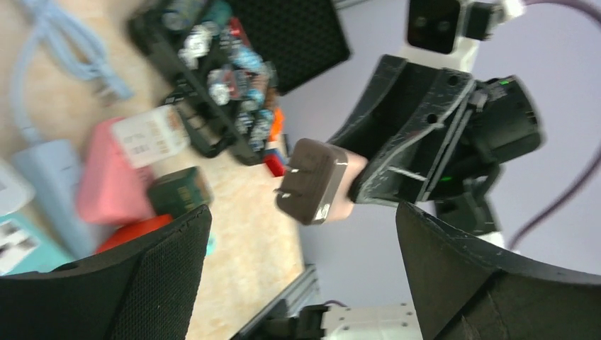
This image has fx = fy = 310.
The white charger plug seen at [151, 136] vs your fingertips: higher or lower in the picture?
higher
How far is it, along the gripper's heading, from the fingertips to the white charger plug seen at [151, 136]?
around 17.0 cm
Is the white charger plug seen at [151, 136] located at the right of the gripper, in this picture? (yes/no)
no
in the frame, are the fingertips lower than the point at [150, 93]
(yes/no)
yes
